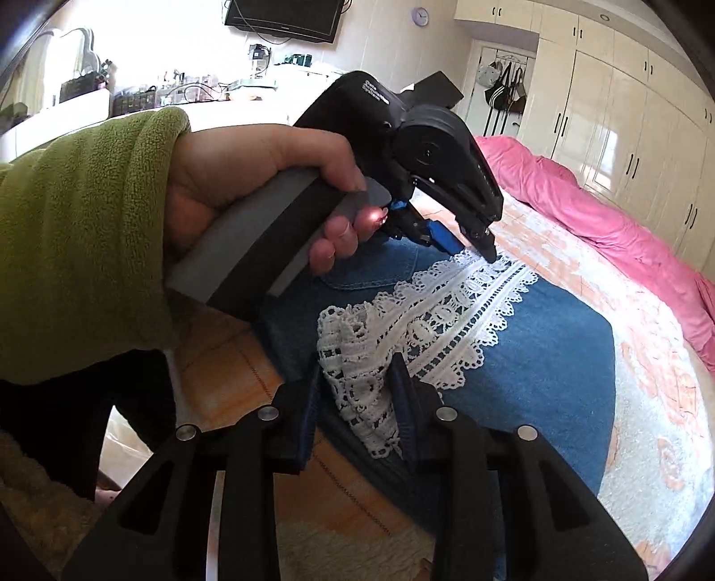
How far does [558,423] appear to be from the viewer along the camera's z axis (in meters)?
0.108

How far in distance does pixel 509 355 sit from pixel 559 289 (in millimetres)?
115

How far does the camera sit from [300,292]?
0.161 m

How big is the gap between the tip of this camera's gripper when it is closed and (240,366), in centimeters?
6.3

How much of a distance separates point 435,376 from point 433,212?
279mm

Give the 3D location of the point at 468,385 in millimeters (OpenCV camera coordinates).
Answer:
(56, 45, 122)

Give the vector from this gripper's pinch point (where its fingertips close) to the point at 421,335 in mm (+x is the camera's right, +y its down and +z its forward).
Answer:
(33, -14, 10)

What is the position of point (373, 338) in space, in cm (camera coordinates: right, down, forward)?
(0.8, 2.1, 12.5)

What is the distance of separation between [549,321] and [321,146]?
18.8 cm

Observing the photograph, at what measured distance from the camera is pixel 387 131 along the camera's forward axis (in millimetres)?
109

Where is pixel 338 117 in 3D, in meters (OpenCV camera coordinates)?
(-0.008, -0.080, 0.106)

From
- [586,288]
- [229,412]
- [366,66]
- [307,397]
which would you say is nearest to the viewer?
[307,397]

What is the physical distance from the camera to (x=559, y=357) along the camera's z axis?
0.465 feet

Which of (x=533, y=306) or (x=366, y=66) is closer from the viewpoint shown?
(x=533, y=306)

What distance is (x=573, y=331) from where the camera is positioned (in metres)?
0.160

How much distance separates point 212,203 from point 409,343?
110mm

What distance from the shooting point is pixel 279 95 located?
3.811 feet

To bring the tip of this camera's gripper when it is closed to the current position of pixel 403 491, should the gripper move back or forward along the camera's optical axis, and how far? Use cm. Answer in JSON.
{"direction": "back", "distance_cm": 4.2}

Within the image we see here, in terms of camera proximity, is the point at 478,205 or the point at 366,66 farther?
the point at 366,66

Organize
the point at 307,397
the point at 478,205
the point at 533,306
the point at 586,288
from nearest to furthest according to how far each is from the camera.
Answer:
the point at 307,397, the point at 478,205, the point at 533,306, the point at 586,288

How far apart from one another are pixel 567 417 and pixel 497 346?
0.214ft

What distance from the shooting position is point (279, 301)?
0.154 m

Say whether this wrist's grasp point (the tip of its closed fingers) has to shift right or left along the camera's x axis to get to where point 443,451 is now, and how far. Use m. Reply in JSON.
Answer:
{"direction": "right", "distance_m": 0.024}

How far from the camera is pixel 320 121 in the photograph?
111mm

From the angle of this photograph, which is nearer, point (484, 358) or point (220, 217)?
point (220, 217)

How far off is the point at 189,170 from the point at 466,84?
3.828 metres

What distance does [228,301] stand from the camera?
9.6 cm
